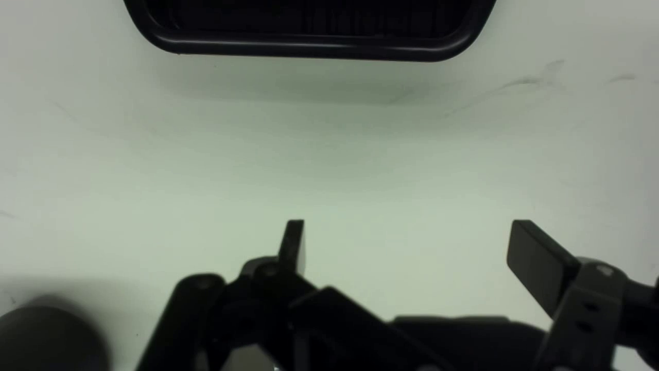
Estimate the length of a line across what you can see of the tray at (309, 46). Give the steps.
Actual size ~ 22.9 cm
Opposite edges: (138, 31), (481, 31)
Size in pixels = 481 - 138 = 343 px
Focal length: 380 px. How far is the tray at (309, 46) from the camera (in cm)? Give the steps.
Depth = focal length * actual size / size in pixels = 380 * 22.9 / 343 = 25.4 cm
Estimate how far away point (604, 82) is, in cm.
27.4
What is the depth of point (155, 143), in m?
0.299
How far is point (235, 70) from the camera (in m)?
0.285
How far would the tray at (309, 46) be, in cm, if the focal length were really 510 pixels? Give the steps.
Depth = focal length * actual size / size in pixels = 510 * 22.9 / 343 = 34.0 cm
